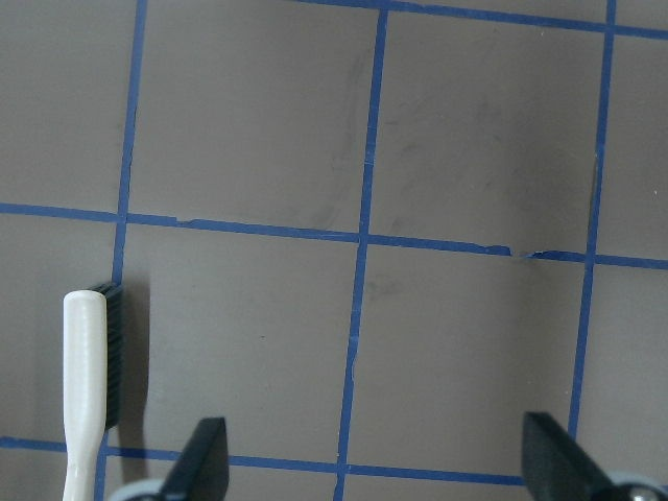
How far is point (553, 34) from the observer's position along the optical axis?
49.6 centimetres

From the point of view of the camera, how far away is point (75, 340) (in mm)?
437

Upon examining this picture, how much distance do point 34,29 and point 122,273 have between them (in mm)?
260

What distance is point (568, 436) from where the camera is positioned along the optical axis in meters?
0.129

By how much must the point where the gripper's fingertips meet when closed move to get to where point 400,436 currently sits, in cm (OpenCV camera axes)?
(5.1, 13.6, 33.8)

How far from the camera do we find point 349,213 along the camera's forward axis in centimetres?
49.3

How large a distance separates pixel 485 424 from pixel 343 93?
1.217 feet

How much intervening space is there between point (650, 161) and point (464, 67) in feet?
0.715

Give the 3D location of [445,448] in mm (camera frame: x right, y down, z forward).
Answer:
(109, 208, 499)

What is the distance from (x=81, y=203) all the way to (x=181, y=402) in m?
0.225

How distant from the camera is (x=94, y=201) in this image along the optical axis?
1.593 feet

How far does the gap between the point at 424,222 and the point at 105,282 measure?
0.329 metres

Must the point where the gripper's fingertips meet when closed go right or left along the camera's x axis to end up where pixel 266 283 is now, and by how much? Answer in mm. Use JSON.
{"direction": "left", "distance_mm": 86}

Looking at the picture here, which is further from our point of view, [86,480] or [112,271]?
[112,271]

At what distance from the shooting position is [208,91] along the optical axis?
0.487 meters

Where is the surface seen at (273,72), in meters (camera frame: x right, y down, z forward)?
(-0.067, -0.177, 0.488)

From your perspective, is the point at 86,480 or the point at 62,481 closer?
the point at 86,480

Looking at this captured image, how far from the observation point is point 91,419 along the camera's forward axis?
0.437 metres

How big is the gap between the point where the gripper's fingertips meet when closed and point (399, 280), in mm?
341

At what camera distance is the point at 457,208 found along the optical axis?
49.6 cm

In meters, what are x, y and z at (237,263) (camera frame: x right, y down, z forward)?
(-0.105, 0.017, 0.491)

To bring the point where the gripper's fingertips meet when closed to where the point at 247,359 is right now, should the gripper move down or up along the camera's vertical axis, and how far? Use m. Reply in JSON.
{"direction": "down", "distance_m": 0.055}

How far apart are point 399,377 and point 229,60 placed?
36.7cm

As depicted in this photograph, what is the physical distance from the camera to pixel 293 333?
49.4 cm
